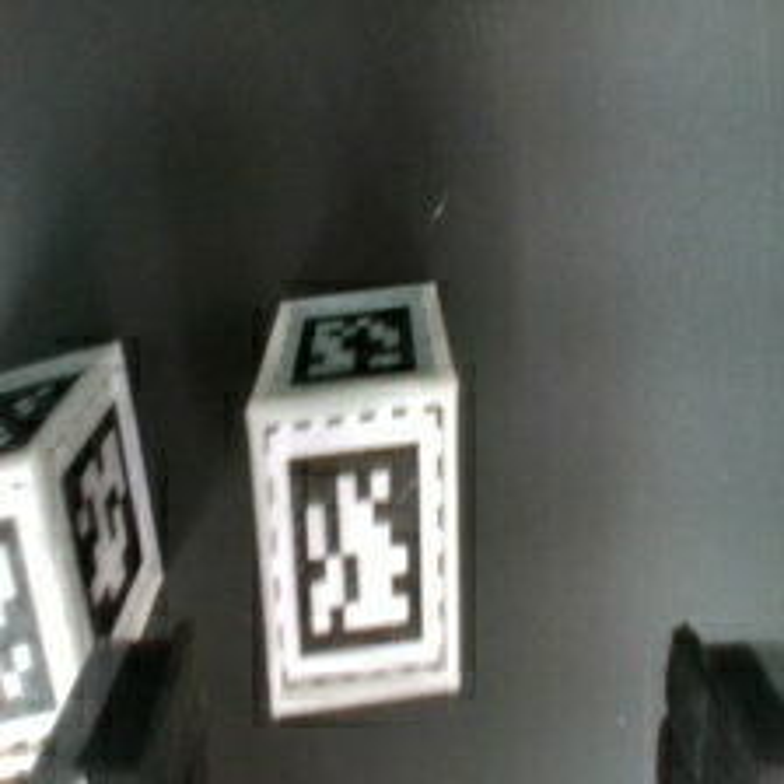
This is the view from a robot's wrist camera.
<question>Please work out how wide the block at (351, 411) is. Answer in cm. Number only.</question>
<answer>3.0</answer>
<question>Depth to the block at (351, 411), please. Answer in cm. Number only.</question>
<answer>8.1</answer>
